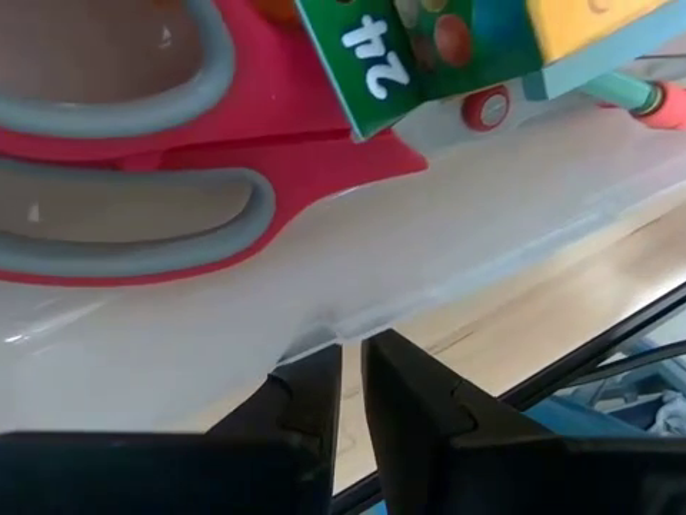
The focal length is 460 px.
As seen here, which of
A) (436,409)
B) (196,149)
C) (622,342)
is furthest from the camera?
(622,342)

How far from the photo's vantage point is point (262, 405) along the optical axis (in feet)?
0.212

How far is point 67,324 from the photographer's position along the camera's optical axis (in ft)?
0.369

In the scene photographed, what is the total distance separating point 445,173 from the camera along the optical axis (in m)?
0.143

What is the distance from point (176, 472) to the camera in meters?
0.034

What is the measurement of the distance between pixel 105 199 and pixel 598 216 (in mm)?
178

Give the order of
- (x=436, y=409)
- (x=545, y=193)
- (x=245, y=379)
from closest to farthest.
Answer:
(x=436, y=409), (x=245, y=379), (x=545, y=193)

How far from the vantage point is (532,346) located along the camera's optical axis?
205 millimetres

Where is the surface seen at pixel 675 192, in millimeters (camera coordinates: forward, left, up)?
(206, -143, 28)

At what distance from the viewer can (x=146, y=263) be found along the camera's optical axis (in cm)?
9.9

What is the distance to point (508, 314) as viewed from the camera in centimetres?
18.9

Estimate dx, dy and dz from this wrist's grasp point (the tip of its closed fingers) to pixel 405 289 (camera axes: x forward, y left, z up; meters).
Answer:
(0.046, -0.017, 0.009)

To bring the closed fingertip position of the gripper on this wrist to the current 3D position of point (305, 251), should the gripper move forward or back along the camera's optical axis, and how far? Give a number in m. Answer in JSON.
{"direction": "forward", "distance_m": 0.024}

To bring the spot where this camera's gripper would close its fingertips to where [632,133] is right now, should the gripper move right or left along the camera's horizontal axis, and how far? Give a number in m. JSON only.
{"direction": "right", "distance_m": 0.102}

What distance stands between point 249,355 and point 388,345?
0.205 ft

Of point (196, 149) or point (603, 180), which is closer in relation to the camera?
point (196, 149)

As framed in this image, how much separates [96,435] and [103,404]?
105 millimetres

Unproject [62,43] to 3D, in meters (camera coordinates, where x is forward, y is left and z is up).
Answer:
(0.087, 0.055, 0.042)

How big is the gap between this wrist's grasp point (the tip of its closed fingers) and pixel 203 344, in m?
0.049

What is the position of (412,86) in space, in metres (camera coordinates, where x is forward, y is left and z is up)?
(0.090, -0.013, 0.033)

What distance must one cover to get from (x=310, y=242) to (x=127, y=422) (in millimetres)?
74

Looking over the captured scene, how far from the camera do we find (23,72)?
0.282 ft

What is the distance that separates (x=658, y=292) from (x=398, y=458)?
0.217 metres

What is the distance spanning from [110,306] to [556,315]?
7.00 inches

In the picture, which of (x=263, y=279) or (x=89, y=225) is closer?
(x=89, y=225)

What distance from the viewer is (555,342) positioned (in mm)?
213

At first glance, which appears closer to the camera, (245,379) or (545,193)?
(245,379)
